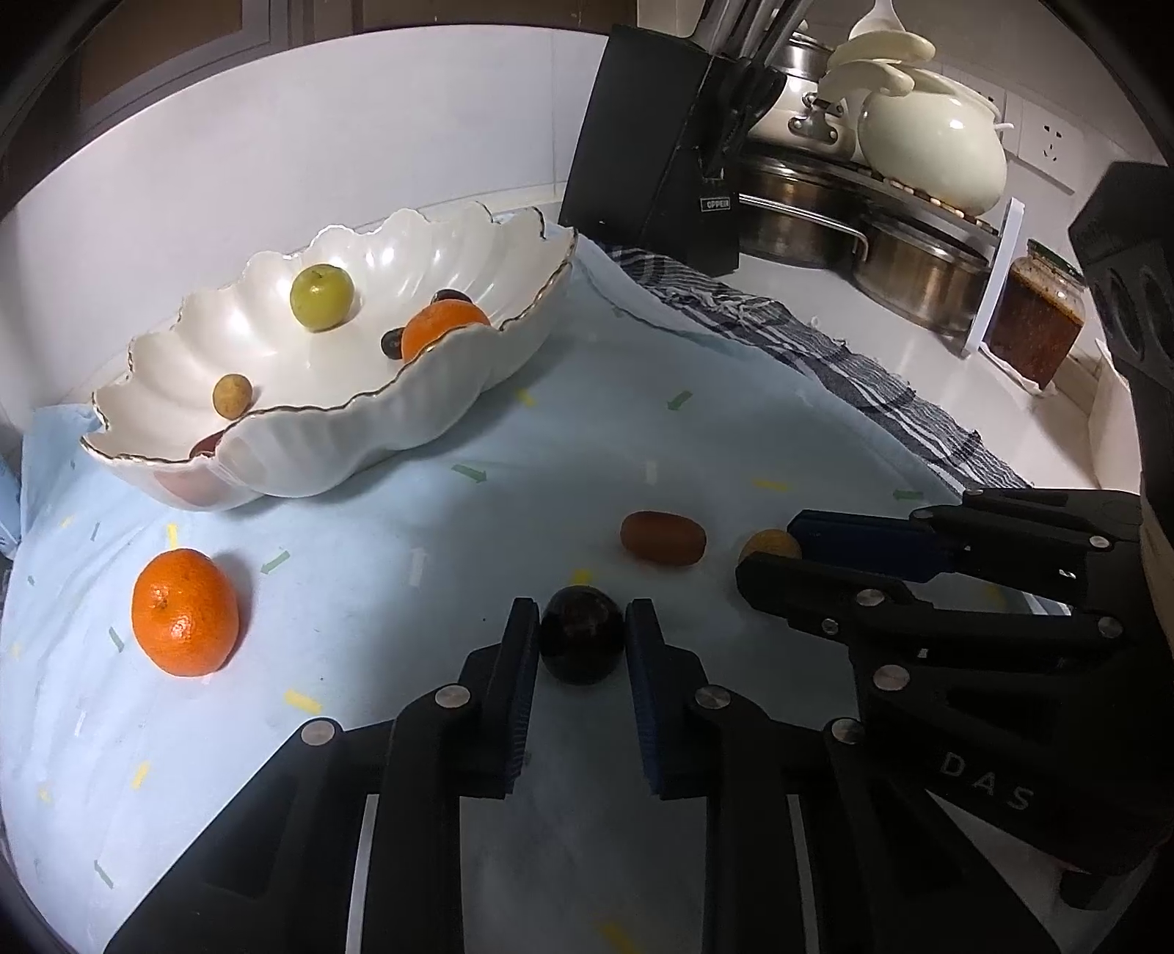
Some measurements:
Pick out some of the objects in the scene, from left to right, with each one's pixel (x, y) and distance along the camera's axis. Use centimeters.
1. small tan round fruit: [232, 395], 19.3 cm
2. white scalloped bowl: [233, 403], 19.5 cm
3. green round fruit: [321, 296], 24.4 cm
4. black knife block: [651, 125], 25.2 cm
5. red-brown oval fruit: [665, 539], 14.7 cm
6. stainless steel pot: [788, 215], 35.1 cm
7. stainless steel pot: [930, 279], 29.5 cm
8. black white striped cloth: [959, 456], 19.6 cm

